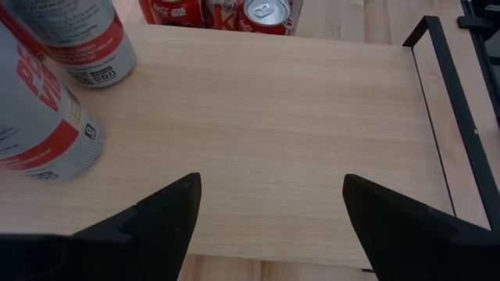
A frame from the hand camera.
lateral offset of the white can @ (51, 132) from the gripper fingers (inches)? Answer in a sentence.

The left/right displacement of the white can @ (51, 132) relative to the tool tip is 4.6 inches left.

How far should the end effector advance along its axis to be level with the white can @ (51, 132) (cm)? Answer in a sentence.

Counting only the direction the gripper points, the white can @ (51, 132) is ahead of the jaw tips by 3.0 centimetres.

